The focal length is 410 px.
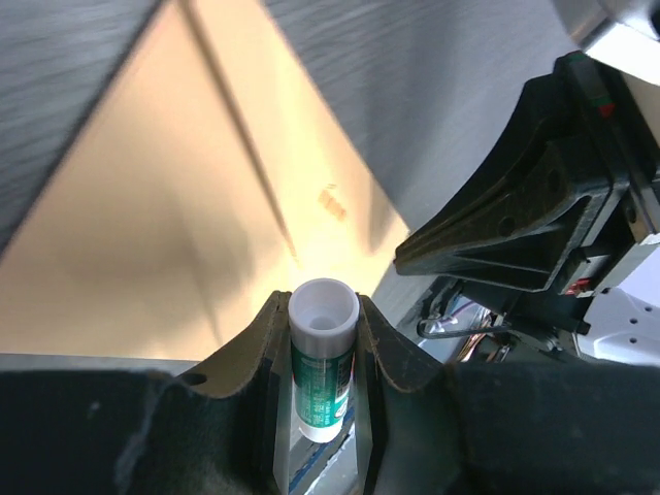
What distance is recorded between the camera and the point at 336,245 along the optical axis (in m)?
0.211

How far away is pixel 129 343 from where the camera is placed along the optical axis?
128 mm

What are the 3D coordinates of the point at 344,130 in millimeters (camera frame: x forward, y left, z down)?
(172, -6, -51)

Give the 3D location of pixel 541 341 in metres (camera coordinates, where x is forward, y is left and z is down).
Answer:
(0.415, -0.218, 0.095)

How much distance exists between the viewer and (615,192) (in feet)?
0.435

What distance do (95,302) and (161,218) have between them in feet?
0.096

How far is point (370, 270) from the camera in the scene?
266mm

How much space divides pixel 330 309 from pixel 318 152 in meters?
0.074

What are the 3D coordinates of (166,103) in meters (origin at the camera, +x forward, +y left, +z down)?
(0.102, 0.042, -0.037)

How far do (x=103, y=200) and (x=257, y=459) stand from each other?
7.2 centimetres

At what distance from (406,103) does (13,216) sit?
6.84 inches

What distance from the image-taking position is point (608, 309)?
1.262 feet

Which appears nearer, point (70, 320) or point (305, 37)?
point (70, 320)

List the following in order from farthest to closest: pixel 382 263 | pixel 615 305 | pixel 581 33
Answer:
pixel 615 305 → pixel 382 263 → pixel 581 33

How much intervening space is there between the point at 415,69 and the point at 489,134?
181 millimetres

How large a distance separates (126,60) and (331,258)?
140 millimetres

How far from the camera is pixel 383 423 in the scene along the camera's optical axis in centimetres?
6.7

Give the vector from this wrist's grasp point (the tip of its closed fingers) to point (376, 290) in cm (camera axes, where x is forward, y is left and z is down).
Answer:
(14.5, -3.7, 1.1)

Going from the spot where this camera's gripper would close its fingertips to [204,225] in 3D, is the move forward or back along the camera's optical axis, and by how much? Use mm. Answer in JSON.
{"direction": "back", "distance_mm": 18}

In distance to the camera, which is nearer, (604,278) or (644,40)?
(644,40)

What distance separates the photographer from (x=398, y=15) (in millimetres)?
167

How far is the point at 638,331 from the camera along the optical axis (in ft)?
1.209

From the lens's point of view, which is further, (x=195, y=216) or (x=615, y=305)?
(x=615, y=305)

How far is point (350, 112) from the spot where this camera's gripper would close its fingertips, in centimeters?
7.9

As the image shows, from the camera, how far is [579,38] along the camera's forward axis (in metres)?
0.101

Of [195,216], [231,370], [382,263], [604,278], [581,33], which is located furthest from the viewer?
[382,263]

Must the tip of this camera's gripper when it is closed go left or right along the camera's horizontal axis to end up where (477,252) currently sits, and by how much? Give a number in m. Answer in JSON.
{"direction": "right", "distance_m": 0.078}
